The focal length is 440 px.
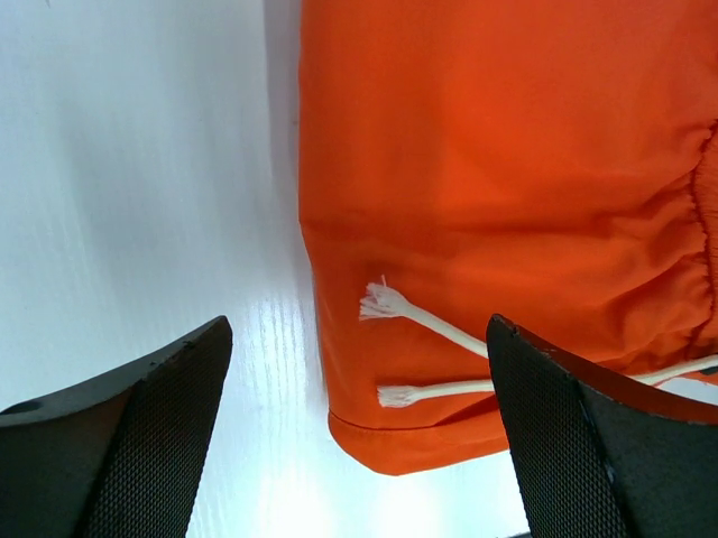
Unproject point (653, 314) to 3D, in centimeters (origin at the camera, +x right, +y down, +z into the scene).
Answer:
(15.2, 2.4, 22.3)

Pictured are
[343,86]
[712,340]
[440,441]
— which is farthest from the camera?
[712,340]

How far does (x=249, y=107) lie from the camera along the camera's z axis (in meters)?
0.186

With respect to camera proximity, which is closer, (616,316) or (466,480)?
(616,316)

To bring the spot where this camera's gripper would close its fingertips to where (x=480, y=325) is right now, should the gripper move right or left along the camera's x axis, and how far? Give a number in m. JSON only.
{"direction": "right", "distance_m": 0.058}

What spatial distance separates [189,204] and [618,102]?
0.201m

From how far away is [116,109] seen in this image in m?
0.175

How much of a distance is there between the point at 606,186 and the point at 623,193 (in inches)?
0.48

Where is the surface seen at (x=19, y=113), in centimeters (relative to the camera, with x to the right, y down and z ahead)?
(-13.2, -5.9, 16.8)

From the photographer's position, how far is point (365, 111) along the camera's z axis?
6.57 inches

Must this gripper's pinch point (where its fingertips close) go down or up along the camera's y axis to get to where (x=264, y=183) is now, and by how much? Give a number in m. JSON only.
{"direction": "up", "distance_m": 0.055}

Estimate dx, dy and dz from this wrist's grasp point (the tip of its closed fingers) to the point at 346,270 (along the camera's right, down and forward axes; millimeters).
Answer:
(-4, -16, 34)

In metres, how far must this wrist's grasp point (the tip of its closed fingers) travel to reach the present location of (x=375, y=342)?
0.042

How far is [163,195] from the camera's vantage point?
0.186 meters

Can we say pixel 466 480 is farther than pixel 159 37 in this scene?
Yes

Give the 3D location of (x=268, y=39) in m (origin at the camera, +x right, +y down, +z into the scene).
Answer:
(-0.038, -0.095, 0.182)

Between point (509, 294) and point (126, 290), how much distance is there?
174 mm

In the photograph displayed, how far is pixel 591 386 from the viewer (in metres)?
0.085

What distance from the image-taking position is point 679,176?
22.3cm

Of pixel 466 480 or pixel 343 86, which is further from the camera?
pixel 466 480

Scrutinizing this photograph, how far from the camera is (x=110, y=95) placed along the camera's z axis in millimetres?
174

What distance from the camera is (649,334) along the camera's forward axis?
22.4cm

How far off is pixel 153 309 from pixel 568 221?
0.198m

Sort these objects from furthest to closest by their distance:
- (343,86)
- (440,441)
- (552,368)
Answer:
(440,441)
(343,86)
(552,368)

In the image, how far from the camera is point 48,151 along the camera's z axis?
0.173m

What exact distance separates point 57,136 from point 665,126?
27.6cm

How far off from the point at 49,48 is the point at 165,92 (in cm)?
4.2
